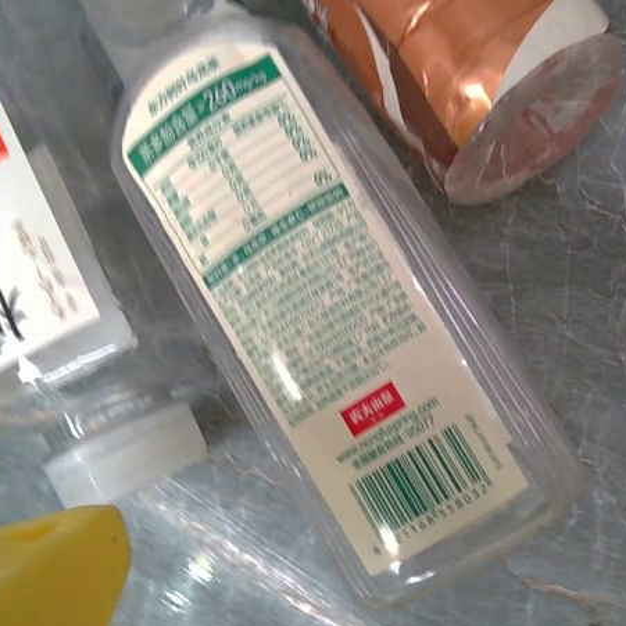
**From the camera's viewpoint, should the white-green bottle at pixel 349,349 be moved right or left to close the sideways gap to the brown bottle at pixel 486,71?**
right

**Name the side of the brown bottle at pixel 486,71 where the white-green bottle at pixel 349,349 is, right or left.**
left

